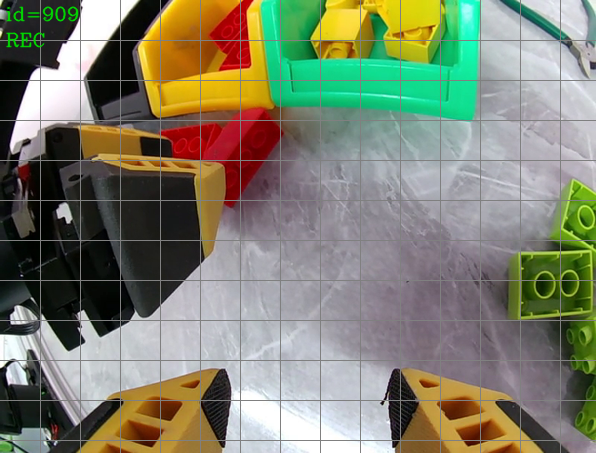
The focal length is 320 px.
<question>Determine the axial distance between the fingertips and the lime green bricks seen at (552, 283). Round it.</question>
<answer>3 centimetres</answer>
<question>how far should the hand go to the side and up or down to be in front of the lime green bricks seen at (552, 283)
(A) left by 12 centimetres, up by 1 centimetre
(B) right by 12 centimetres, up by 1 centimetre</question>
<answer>(B) right by 12 centimetres, up by 1 centimetre</answer>
